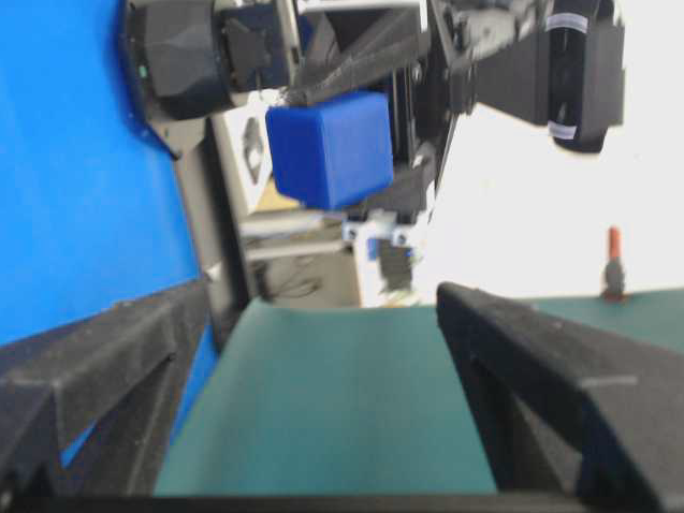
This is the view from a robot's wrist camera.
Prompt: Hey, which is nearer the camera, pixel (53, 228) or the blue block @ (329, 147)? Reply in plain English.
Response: The blue block @ (329, 147), I think.

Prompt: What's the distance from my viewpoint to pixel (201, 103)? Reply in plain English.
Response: Around 72.2 centimetres.

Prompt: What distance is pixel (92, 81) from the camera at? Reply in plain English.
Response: I'd estimate 62.0 centimetres.

